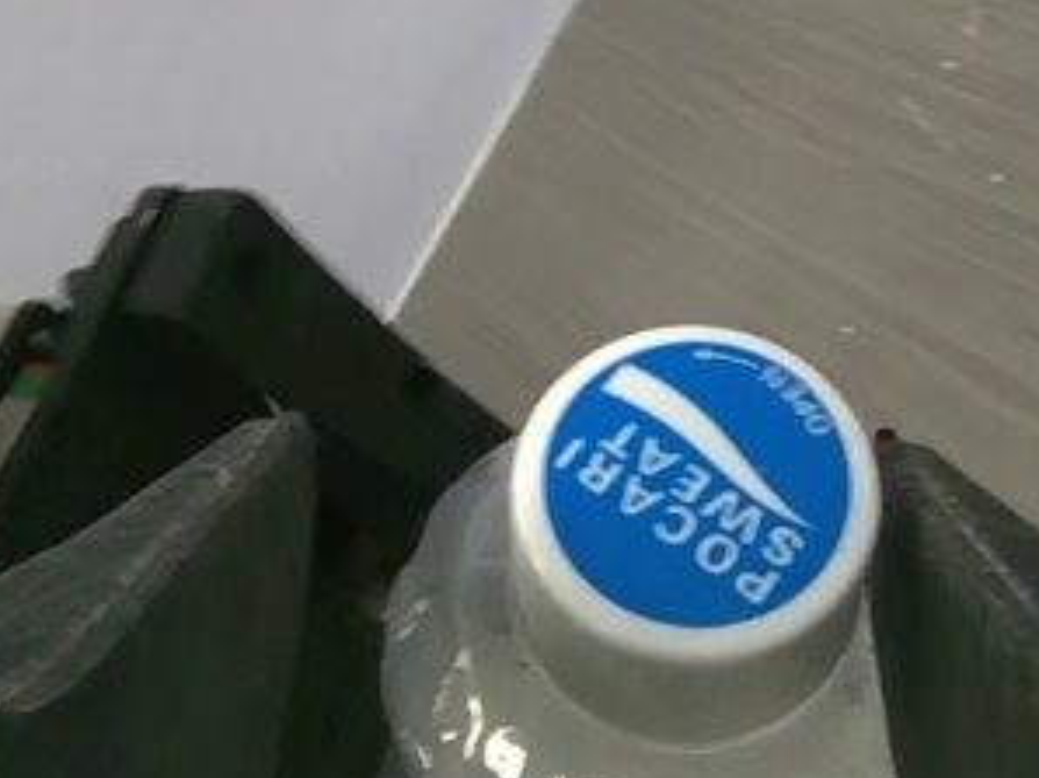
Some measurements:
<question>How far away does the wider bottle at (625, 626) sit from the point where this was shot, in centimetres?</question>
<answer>11.4 centimetres.</answer>
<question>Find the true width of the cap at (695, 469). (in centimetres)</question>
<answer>2.8 centimetres.</answer>
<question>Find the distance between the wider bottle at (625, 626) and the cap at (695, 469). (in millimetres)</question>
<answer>14 millimetres.</answer>
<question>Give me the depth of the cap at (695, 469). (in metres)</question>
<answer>0.120 metres.</answer>
